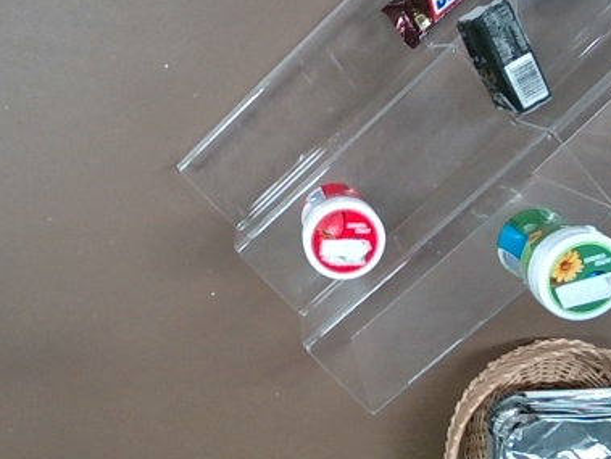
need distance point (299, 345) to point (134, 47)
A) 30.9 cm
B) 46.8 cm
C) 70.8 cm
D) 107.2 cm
A
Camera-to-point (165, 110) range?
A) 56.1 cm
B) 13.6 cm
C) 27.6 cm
A
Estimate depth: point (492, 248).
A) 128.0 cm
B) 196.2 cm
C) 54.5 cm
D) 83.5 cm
C
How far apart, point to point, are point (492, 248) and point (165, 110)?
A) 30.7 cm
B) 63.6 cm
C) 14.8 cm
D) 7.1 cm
A
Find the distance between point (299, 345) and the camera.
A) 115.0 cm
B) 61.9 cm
B
